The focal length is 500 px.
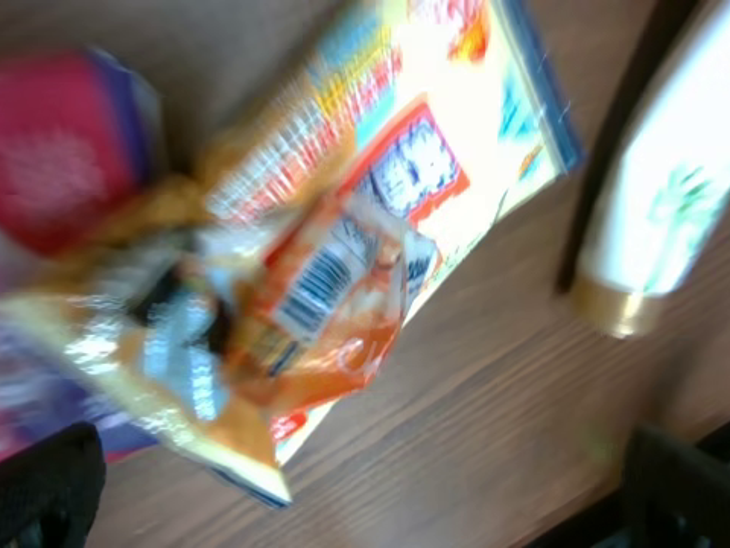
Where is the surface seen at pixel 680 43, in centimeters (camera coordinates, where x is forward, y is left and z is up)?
(23.3, -14.8, 10.8)

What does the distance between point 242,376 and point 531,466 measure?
27.8 cm

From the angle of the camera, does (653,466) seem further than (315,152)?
No

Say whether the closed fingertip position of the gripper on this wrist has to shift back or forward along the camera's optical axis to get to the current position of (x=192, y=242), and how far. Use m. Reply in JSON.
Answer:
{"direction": "forward", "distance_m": 0.053}

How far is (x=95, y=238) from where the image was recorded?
14.0cm

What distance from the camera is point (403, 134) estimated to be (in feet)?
0.59

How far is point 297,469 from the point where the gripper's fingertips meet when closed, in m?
0.20

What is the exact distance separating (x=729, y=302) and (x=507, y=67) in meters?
0.30

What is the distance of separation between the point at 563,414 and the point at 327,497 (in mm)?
174

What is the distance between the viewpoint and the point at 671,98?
234 millimetres

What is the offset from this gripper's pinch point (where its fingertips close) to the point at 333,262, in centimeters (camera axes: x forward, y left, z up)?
(6.4, 0.7, 3.8)

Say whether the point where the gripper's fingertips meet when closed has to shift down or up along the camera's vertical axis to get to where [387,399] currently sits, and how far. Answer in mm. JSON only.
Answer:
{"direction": "down", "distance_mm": 38}

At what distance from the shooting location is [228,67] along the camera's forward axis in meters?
0.19

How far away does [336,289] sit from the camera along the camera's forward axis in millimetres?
160

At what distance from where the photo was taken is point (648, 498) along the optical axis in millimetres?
81

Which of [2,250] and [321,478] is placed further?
[321,478]

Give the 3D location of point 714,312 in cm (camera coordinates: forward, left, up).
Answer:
(36.7, -25.7, -2.9)

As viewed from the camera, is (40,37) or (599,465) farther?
(599,465)

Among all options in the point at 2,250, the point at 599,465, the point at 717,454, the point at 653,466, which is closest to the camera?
the point at 653,466

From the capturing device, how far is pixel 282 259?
0.16 m

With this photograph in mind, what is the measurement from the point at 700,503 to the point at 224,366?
0.13 m

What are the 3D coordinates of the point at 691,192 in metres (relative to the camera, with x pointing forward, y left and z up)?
(0.247, -0.162, 0.040)

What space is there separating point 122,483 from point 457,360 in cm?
18.9

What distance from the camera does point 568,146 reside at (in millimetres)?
214

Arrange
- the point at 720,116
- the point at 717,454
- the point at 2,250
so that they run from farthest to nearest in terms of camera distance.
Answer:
the point at 717,454, the point at 720,116, the point at 2,250

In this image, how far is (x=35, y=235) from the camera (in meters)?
0.14
